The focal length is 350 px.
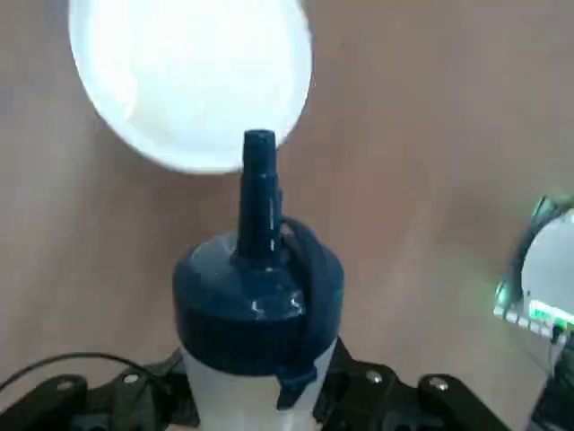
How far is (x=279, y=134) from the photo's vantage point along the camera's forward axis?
30.5cm

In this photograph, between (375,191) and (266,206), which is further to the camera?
(375,191)

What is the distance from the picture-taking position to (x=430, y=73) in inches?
15.33

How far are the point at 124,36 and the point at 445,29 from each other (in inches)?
13.14

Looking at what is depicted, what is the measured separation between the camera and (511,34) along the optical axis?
0.43 metres

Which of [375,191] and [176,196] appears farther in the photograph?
[375,191]

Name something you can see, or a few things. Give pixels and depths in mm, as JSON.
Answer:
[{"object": "bottle", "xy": [258, 314], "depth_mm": 85}, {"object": "plate", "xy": [189, 81], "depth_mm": 282}]

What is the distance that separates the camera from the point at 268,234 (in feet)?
0.30

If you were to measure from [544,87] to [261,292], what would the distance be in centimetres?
56.6

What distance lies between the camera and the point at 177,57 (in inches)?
10.78

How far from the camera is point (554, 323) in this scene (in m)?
0.53

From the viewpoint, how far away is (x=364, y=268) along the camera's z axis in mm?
409

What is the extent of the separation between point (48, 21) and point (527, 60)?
52.9 cm

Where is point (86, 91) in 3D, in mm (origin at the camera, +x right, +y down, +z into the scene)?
(-142, -90, 240)

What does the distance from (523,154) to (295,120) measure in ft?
1.23

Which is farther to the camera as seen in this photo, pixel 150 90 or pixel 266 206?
pixel 150 90

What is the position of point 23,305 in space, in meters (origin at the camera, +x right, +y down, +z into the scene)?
(-0.211, 0.069, 0.272)

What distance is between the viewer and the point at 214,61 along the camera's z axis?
0.936 ft
